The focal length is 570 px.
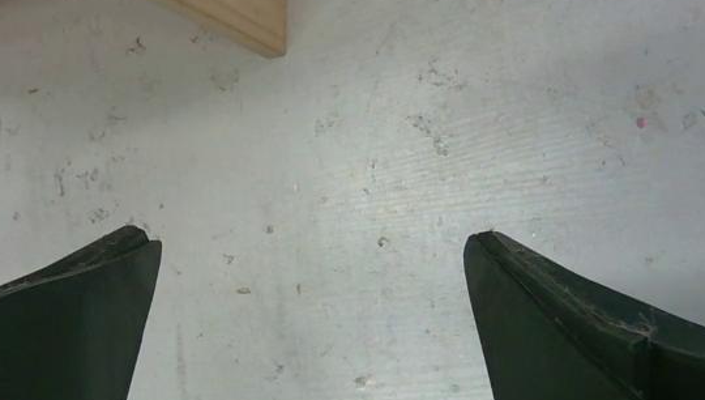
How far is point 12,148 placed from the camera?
48.4 centimetres

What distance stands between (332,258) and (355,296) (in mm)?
27

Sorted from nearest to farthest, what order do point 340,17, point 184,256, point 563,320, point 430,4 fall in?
point 563,320 < point 430,4 < point 340,17 < point 184,256

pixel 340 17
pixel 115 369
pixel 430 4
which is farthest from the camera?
pixel 340 17

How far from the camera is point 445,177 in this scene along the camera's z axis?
0.324 metres

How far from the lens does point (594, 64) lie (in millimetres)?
295

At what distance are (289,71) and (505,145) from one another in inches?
5.86

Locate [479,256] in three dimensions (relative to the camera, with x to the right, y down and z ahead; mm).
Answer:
(31, 14, 143)

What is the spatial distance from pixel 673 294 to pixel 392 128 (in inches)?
6.53

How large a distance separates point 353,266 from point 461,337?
2.92 inches

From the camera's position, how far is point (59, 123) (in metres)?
0.460

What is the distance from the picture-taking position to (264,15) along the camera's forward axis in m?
0.348

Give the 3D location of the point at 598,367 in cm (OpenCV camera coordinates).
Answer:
(3.5, 2.4, 8.5)

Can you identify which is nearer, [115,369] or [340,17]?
[115,369]

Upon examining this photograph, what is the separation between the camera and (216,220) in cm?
38.8

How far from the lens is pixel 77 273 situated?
103 mm

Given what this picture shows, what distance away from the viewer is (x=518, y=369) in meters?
0.117

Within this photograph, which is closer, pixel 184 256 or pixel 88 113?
pixel 184 256

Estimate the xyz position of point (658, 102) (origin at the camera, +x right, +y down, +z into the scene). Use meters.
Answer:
(0.150, -0.048, 0.282)

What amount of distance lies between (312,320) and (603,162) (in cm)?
18.8

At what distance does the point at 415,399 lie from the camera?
325 millimetres

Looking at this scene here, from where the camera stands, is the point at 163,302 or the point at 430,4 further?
the point at 163,302

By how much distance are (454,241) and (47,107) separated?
0.365 m
